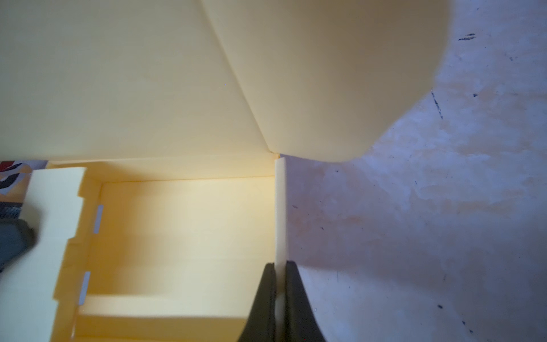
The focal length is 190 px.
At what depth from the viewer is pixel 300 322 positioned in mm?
60

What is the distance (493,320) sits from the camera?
0.447 ft

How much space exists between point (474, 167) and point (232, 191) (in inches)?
8.47

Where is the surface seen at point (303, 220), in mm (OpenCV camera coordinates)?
(27, 52, 198)

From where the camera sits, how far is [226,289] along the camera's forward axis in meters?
0.126

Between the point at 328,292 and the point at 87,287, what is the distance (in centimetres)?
18.7

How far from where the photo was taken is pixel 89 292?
0.139 m

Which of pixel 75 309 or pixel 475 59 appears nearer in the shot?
pixel 75 309

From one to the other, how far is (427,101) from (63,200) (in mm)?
338

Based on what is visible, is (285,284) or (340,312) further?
(340,312)

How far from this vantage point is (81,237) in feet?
0.471

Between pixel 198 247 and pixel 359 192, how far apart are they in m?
0.152

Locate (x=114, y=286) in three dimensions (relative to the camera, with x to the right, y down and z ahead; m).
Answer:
(-0.118, 0.081, 0.138)

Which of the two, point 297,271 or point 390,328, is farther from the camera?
point 390,328

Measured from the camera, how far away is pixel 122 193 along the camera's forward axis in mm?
150

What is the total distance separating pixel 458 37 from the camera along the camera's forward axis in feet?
0.749

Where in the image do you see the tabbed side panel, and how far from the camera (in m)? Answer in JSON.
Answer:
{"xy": [50, 236], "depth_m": 0.137}

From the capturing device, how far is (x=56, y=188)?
0.450 ft
